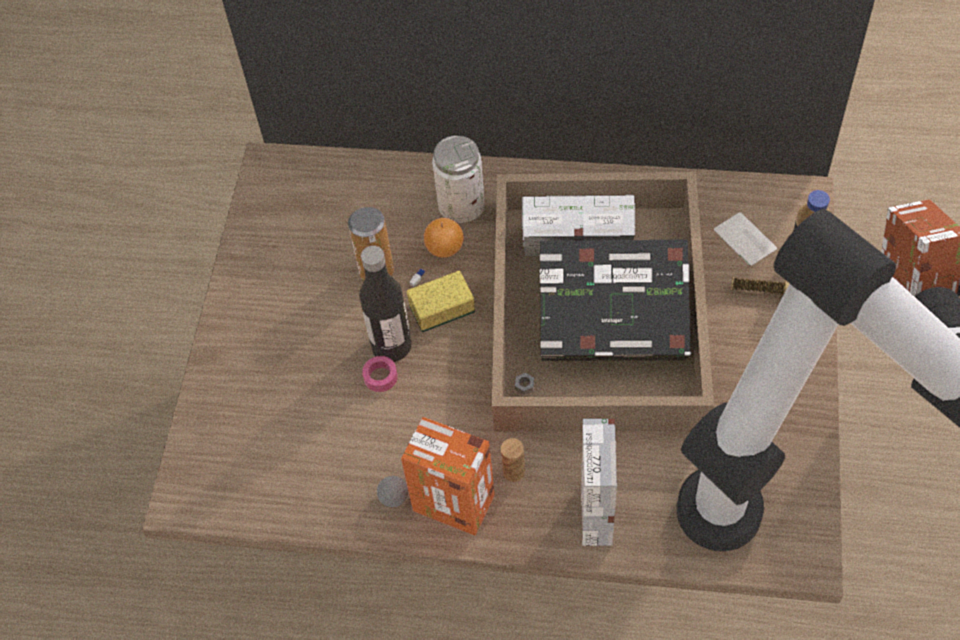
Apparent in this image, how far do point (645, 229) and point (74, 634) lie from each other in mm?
1366

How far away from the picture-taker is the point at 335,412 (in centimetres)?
191.7

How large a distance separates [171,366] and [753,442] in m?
1.620

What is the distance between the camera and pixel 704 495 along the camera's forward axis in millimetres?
1718

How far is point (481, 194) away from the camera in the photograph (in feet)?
6.734

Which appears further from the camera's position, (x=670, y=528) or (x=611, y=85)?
(x=611, y=85)

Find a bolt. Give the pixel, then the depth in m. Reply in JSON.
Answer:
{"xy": [759, 285], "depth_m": 1.967}

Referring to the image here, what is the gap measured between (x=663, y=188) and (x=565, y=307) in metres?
0.283

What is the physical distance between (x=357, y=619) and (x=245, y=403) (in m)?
0.769

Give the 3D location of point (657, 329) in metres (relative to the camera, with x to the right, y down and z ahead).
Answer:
(0.248, 0.013, 1.873)

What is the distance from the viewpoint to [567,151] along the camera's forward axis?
2252mm

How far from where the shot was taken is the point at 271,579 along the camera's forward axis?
2.600 m

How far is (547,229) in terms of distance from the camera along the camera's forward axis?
1.943 metres

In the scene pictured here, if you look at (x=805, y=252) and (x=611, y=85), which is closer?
(x=805, y=252)

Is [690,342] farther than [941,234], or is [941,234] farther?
[690,342]

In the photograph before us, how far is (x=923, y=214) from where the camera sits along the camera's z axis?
67.32 inches

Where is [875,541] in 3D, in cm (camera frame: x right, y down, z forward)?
(76.1, 42.6, 257.5)

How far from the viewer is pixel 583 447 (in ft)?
5.438

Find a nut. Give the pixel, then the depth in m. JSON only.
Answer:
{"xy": [523, 379], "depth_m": 1.919}
